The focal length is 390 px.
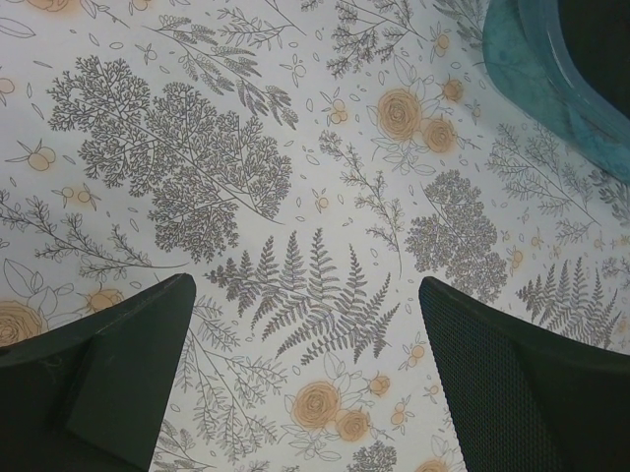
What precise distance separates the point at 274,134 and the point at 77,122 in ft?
0.40

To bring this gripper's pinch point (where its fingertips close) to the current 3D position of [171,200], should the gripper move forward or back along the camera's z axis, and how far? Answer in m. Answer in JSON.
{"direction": "forward", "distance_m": 0.101}

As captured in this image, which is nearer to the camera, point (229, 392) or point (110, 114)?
point (110, 114)

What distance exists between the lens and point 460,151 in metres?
0.32

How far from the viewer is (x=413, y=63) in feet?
0.98

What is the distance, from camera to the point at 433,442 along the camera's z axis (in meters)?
0.35

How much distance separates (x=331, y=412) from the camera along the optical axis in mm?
309

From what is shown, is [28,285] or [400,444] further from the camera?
[400,444]

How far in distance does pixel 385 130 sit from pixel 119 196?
0.640ft

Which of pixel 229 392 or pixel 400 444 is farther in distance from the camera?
pixel 400 444

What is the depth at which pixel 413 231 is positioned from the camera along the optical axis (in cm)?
31.6

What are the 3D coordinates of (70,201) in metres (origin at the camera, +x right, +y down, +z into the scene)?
(-0.143, -0.023, 0.231)

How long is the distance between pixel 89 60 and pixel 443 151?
26.0 cm

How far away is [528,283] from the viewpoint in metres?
0.37

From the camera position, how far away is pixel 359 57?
0.929 feet

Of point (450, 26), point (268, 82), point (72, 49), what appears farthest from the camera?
point (450, 26)

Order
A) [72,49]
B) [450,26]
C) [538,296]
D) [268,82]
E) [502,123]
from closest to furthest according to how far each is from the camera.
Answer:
[72,49]
[268,82]
[450,26]
[502,123]
[538,296]

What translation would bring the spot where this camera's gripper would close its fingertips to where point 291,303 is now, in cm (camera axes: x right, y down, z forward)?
(-1.0, 2.9, 13.8)

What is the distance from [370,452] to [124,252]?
0.26m

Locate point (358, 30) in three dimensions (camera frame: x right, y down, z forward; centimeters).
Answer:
(3.8, -15.3, 28.1)

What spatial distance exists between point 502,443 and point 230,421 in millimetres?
235

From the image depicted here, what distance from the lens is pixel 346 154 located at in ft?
0.95

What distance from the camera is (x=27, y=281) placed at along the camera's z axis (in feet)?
0.75

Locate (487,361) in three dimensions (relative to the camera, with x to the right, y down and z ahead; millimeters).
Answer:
(44, 30, 94)

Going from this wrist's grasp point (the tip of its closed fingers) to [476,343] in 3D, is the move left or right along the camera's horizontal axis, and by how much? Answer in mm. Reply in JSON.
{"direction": "right", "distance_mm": 46}

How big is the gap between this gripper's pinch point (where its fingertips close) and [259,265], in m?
0.13

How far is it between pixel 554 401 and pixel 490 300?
311mm
